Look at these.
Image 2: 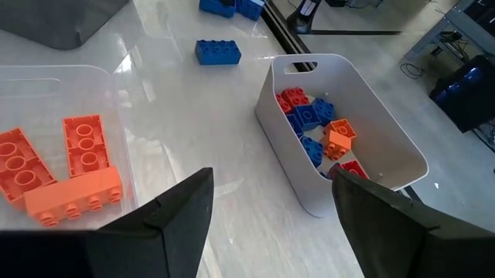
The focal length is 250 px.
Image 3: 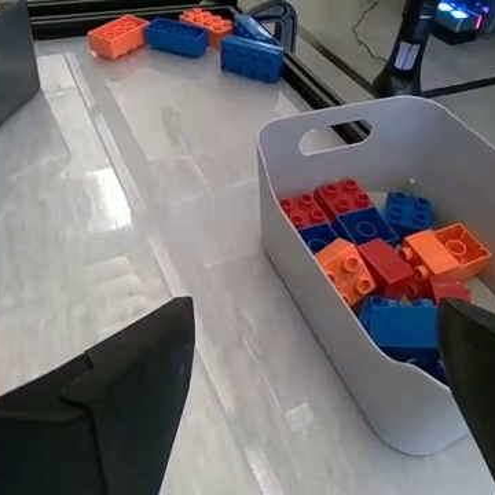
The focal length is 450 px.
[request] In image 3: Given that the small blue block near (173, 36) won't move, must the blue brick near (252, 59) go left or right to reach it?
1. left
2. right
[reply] 1.
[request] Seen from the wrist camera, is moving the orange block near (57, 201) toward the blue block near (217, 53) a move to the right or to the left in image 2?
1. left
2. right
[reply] 2.
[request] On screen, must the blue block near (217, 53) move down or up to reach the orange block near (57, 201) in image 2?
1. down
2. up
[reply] 1.
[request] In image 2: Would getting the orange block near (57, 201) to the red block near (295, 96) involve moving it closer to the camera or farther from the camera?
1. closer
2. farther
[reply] 2.
